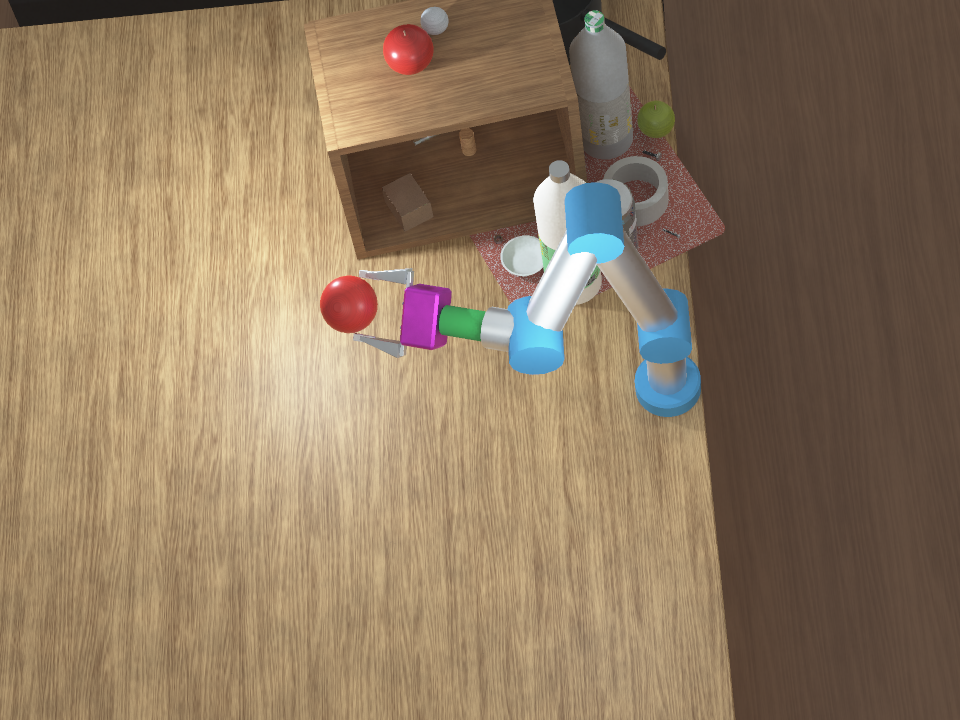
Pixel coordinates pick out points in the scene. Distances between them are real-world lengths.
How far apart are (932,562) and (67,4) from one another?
183.8cm

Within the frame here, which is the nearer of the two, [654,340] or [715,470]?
[654,340]

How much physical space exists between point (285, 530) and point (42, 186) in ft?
2.582

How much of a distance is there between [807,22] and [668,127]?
105.6cm

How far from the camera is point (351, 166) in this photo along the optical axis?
387.3 centimetres

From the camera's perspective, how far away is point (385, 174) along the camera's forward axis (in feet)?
12.657

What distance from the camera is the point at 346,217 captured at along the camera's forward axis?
369.5 centimetres

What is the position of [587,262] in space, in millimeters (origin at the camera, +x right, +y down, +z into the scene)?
(146, -132, 3217)

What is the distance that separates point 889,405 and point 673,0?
1.025 metres

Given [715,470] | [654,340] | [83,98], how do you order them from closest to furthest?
[654,340] → [83,98] → [715,470]

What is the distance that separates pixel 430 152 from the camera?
3.870m

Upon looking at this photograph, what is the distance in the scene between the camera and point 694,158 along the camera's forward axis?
4.635m

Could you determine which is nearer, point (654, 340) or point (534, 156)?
point (654, 340)

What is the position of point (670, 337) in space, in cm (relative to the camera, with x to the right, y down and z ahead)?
(27.4, -3.2, 341.1)

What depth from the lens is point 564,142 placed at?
3832 mm

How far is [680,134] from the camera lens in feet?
15.310

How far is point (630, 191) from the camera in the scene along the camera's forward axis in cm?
365.0
